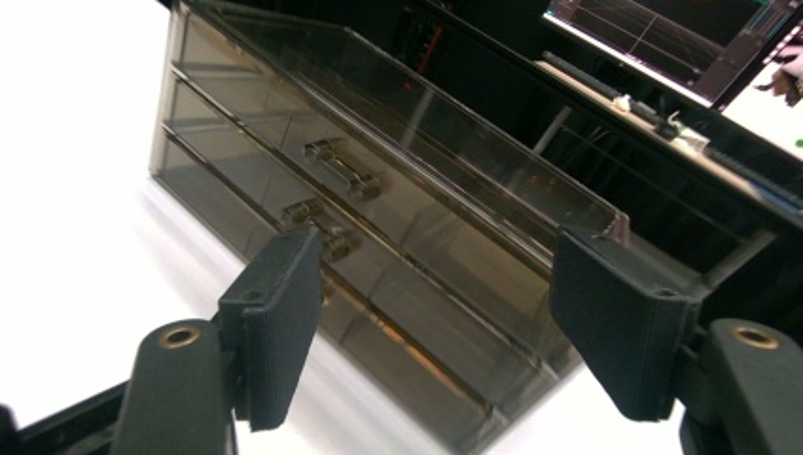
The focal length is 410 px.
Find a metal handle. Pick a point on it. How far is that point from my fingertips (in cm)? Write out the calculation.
Where the fingertips would meet: pixel (433, 251), depth: about 11.2 cm
Metal handle: pixel (324, 152), depth: about 17.1 cm
Ahead = object depth - fingertip depth = 17.1 - 11.2 = 5.9 cm
Right of the fingertips: about -4.0 cm
Down from the fingertips: about -3.7 cm
Total distance = sqrt(ahead^2 + right^2 + down^2) = sqrt(5.9^2 + (-4.0)^2 + (-3.7)^2) = 8.0 cm
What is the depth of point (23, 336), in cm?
15.0
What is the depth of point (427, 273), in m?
0.169
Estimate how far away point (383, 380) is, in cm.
19.7
